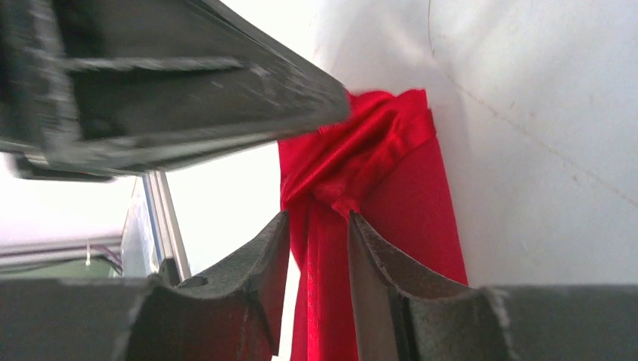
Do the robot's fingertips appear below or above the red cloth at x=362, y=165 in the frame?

Below.

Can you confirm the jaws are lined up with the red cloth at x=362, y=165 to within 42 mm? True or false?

True.

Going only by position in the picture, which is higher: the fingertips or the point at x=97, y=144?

The point at x=97, y=144.

